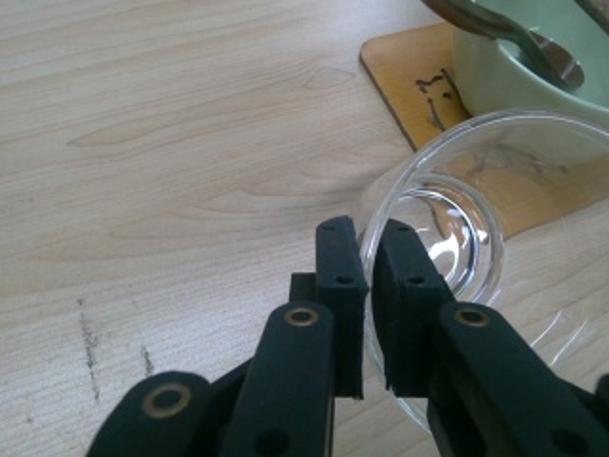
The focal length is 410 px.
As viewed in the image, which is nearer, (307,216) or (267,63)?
(307,216)

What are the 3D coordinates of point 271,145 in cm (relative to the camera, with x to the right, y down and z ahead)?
(-1.7, -4.3, 21.6)

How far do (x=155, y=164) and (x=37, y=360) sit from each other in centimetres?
9.8

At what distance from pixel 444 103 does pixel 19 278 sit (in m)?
0.227

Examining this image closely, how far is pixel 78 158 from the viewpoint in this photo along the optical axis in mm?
205

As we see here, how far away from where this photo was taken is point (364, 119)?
8.94 inches

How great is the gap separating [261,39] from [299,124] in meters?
0.065

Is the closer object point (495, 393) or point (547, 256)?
point (495, 393)

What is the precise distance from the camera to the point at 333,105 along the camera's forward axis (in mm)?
229

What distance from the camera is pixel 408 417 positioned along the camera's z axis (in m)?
0.168

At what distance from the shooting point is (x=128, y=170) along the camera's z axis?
8.03 inches

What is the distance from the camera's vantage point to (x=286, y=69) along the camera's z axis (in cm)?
23.7

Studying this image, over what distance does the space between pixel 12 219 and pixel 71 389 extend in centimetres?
8.2

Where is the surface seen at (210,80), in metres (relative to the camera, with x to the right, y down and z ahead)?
(-0.052, -0.082, 0.230)

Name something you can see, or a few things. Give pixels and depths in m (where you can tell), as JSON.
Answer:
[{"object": "clear glass", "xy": [583, 248]}, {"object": "wooden coaster", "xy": [412, 86], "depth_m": 0.235}]

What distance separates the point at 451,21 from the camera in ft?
0.440

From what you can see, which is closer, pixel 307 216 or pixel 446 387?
pixel 446 387

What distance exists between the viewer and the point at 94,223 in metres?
0.192
